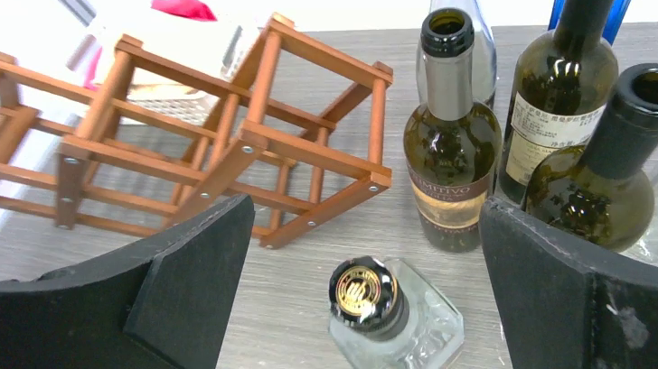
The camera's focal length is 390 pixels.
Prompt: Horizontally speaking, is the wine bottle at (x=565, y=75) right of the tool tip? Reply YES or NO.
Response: YES

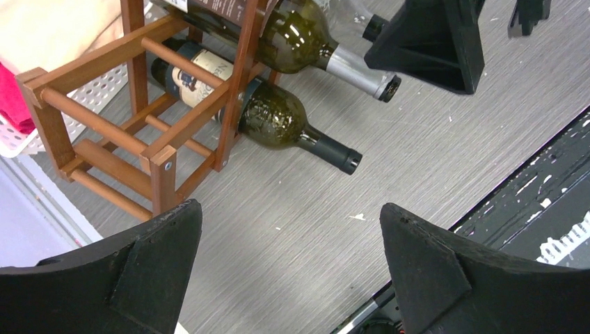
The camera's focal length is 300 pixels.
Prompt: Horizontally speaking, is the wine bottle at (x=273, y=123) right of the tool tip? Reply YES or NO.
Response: NO

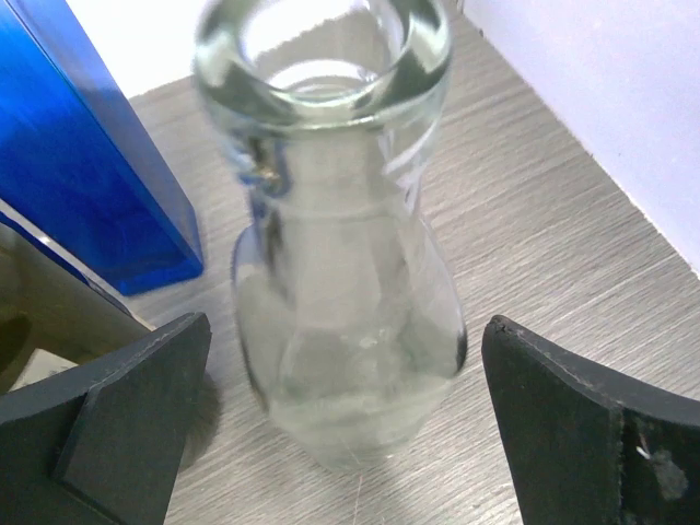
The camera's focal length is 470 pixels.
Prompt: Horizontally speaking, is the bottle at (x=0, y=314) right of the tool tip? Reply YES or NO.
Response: NO

